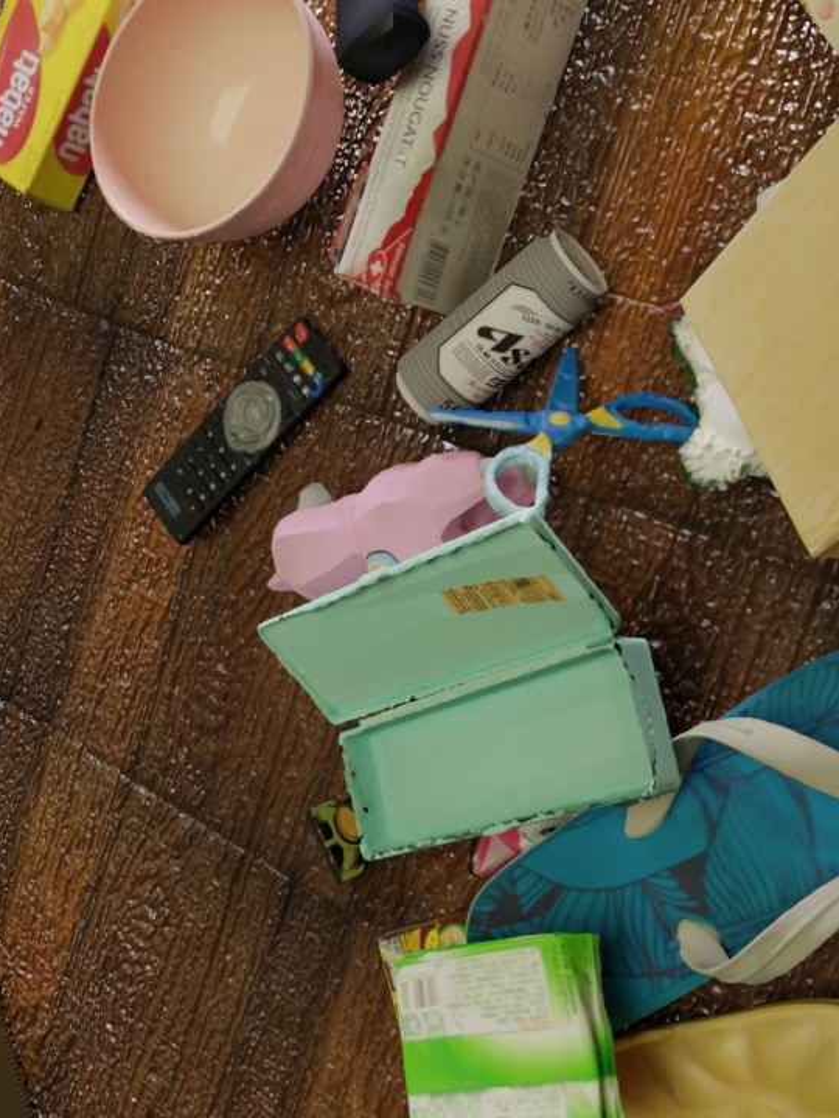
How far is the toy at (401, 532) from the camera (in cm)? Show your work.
Opposite edges: (268, 587), (531, 470)
Physical size across the view ≈ 14.2 cm
Apparent size = √((531 - 268)² + (587 - 470)²) = 288 px
Focal length ≈ 1430 px
Distance from the camera = focal length · physical size / apparent size = 1430 · 14.2 / 288 = 70.5 cm
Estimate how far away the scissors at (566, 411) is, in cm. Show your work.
Opposite edges: (431, 421), (676, 399)
Physical size across the view ≈ 11.2 cm
Apparent size = √((676 - 431)² + (421 - 399)²) = 246 px
Distance from the camera = focal length · physical size / apparent size = 1430 · 11.2 / 246 = 65.1 cm
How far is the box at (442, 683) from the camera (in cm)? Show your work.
Opposite edges: (343, 771), (648, 645)
Physical size across the view ≈ 14.7 cm
Apparent size = √((648 - 343)² + (771 - 645)²) = 330 px
Distance from the camera = focal length · physical size / apparent size = 1430 · 14.7 / 330 = 63.7 cm
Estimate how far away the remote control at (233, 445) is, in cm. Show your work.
Opposite edges: (326, 340), (159, 518)
Physical size across the view ≈ 13.6 cm
Apparent size = √((326 - 159)² + (518 - 340)²) = 244 px
Distance from the camera = focal length · physical size / apparent size = 1430 · 13.6 / 244 = 79.7 cm
